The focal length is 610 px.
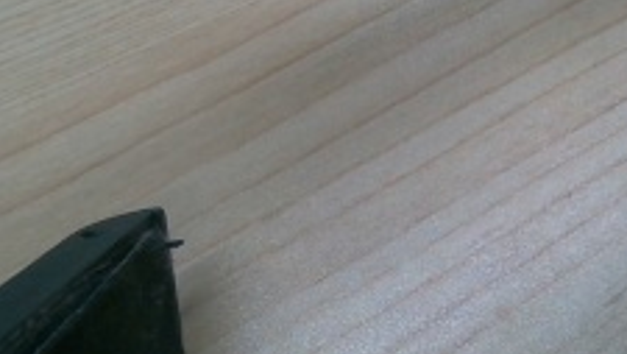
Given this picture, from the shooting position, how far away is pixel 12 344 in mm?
61

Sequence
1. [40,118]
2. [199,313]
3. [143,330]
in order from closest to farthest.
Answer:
[143,330] → [199,313] → [40,118]

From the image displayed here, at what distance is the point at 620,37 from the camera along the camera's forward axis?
11.6 cm

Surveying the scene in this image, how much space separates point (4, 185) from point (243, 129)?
44 mm

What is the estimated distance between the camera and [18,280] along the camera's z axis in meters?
0.071

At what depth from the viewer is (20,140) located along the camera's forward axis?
12.4cm

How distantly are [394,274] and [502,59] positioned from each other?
0.050m

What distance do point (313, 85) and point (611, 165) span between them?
0.059 meters

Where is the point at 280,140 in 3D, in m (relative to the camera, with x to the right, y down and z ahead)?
(-0.006, -0.007, 0.116)

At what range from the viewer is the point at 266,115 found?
119 mm

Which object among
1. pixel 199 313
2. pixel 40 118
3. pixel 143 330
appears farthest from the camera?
pixel 40 118

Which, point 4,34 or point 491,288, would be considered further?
point 4,34

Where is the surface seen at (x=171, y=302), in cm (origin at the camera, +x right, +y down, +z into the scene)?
(-2.0, 1.8, 8.9)

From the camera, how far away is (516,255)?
9.8 cm

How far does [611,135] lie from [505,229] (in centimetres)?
2.9

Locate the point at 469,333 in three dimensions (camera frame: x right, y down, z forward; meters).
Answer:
(0.025, 0.025, 0.093)

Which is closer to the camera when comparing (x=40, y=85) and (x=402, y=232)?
(x=402, y=232)

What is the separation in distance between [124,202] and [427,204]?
0.178 feet

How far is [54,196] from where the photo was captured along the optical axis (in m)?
0.117

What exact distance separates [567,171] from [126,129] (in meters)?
0.083

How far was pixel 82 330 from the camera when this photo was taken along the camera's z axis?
69mm

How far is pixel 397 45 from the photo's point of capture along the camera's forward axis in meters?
0.123

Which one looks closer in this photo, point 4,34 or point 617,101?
point 617,101
